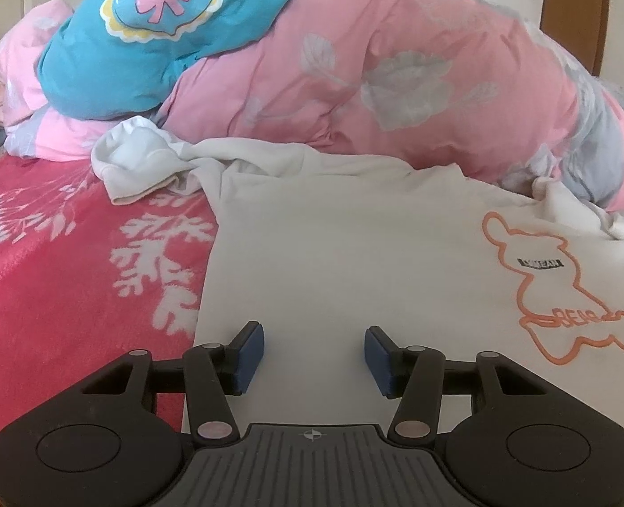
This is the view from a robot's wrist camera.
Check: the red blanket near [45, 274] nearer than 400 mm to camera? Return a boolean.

True

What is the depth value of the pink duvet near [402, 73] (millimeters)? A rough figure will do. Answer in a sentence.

It's about 317 mm away.

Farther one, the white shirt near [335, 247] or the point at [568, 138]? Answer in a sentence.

That's the point at [568, 138].

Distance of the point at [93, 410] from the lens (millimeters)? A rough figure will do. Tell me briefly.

Around 60 mm.

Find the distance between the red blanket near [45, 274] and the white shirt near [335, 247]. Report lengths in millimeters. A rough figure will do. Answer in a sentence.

My estimate is 195 mm.

